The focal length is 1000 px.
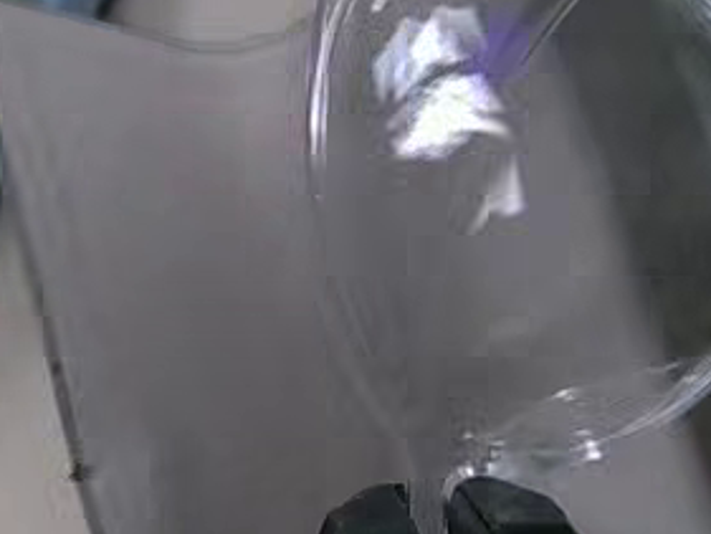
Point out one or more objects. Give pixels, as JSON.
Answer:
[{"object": "glasses", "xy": [552, 173]}]

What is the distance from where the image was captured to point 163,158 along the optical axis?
0.138 m

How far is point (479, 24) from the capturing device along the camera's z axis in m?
0.127

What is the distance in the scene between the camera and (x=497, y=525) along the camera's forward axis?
0.276ft

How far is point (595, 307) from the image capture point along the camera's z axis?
0.404 feet
